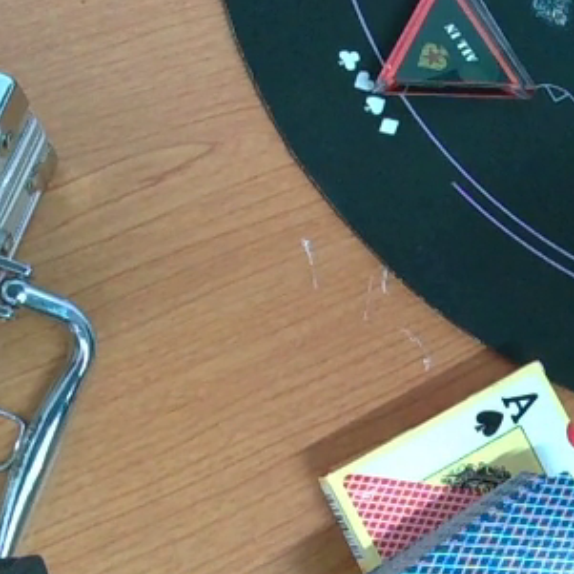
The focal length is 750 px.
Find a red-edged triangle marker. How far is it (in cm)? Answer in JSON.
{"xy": [454, 54], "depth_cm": 31.2}
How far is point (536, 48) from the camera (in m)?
0.326
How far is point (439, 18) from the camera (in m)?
0.313
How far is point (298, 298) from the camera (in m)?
0.286
